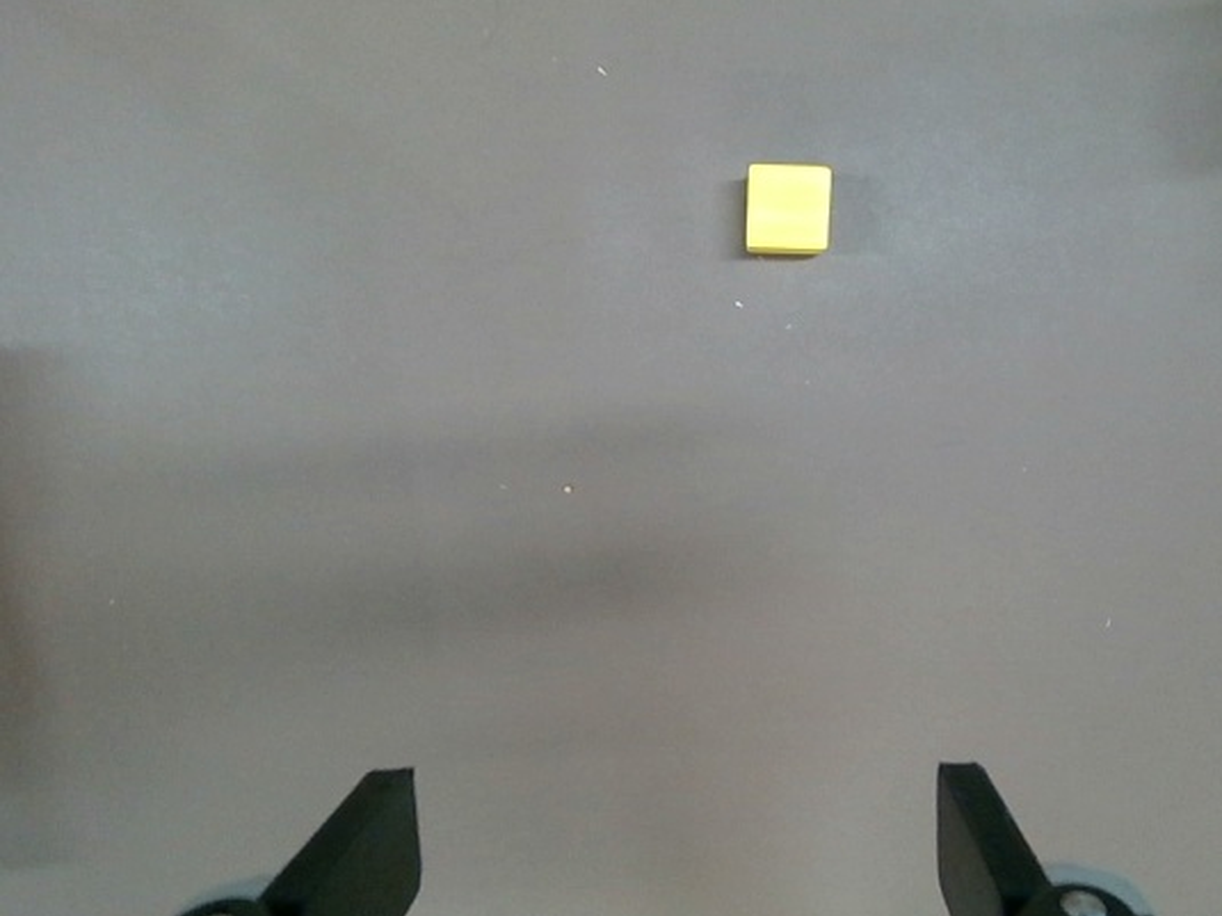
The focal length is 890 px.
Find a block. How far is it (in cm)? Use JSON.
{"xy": [786, 206], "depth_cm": 53.3}
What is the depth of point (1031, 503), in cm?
61.2
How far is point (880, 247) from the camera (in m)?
0.58
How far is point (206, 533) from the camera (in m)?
0.63
